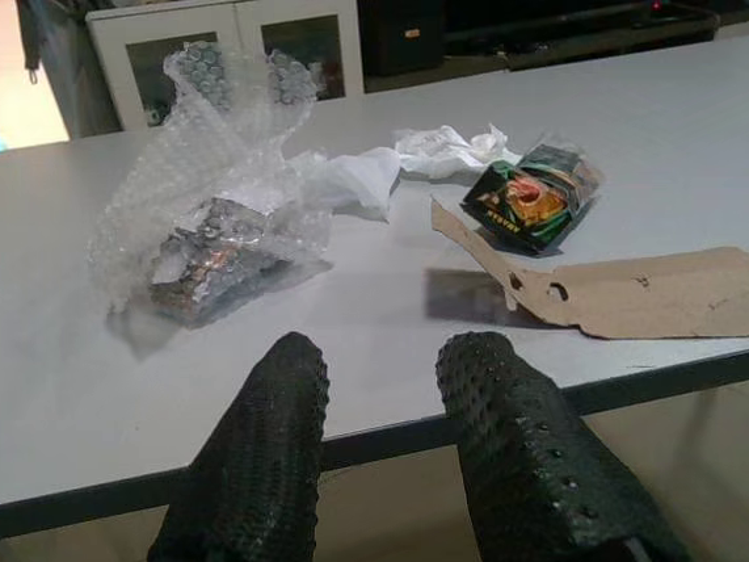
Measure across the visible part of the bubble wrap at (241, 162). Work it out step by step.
True size ~ 14.4 cm
Endpoints: (178, 316), (285, 55)
Apparent size = sqrt((285 - 178)**2 + (316 - 55)**2) = 282 px
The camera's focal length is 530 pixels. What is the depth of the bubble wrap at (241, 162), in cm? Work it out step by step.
Distance = focal length * true size / apparent size = 530 * 14.4 / 282 = 27.1 cm
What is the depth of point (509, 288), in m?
0.22
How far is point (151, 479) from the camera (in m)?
0.18
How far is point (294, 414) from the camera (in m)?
0.07
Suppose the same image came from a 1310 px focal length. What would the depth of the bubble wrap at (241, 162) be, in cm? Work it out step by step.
Distance = focal length * true size / apparent size = 1310 * 14.4 / 282 = 66.9 cm
